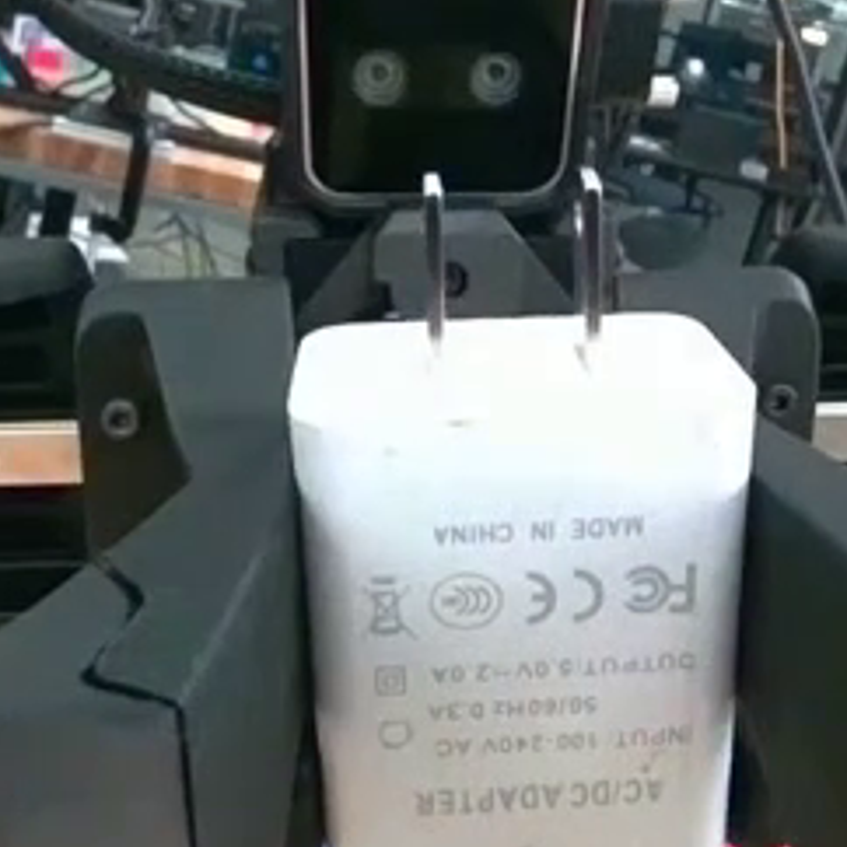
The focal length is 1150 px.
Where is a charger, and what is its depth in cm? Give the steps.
Location: (523, 449)
Edge pixels: (313, 610), (733, 610)
Size in pixels = 733 − 313 = 420 px
Physical size ≈ 3.4 cm
Distance from the camera = focal length × physical size / size in pixels = 1150 × 3.4 / 420 = 9.3 cm
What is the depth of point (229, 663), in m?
0.071
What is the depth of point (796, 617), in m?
0.086
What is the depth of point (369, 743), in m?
0.093
